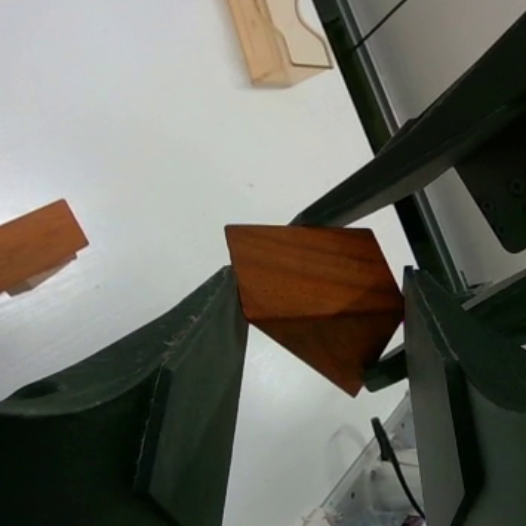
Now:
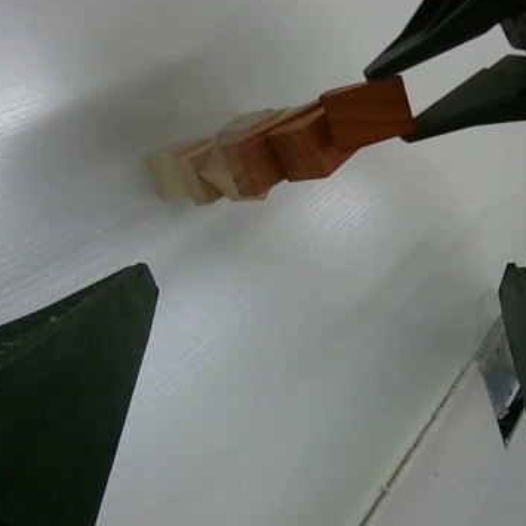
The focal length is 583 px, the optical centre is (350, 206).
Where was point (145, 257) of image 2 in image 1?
out of view
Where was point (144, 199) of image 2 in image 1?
out of view
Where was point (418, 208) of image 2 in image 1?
hidden
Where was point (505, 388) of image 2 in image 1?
out of view
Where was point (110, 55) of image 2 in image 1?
out of view
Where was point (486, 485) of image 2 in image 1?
out of view
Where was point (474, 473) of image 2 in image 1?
out of view
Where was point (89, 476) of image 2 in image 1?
on the gripper
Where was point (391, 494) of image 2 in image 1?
out of view
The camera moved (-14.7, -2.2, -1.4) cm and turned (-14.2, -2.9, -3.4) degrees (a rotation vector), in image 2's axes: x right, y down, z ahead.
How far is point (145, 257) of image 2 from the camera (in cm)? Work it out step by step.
Match in image 1: out of view, so can't triangulate
Depth ≈ 34.7 cm
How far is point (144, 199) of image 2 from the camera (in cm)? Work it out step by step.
Match in image 1: out of view, so can't triangulate
Depth ≈ 34.9 cm
